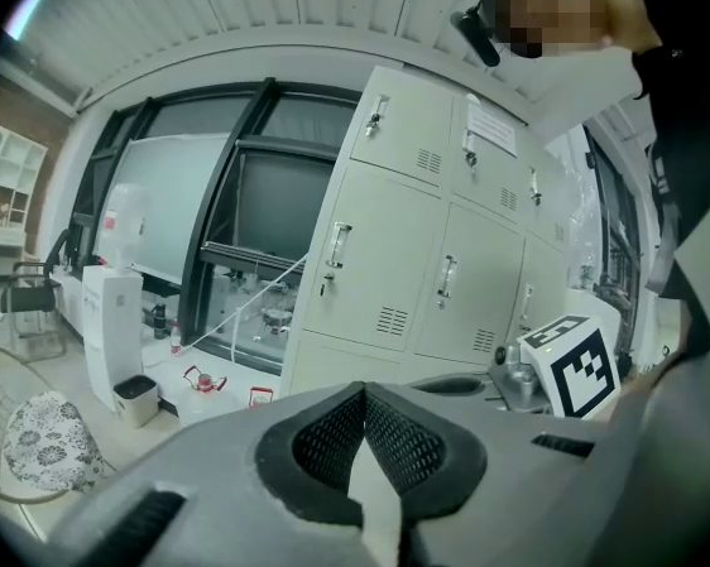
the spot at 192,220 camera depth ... 113.8 centimetres
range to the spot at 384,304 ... 46.0 centimetres
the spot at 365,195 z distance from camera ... 45.6 centimetres
